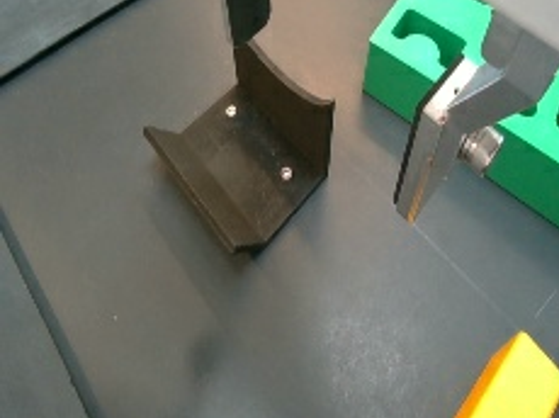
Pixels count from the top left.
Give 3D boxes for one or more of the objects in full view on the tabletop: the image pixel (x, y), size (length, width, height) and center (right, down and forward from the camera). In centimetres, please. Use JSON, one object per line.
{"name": "black plastic bracket", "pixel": [261, 151], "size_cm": [11.8, 10.5, 6.1], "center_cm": [-3.5, -4.8, 31.8]}

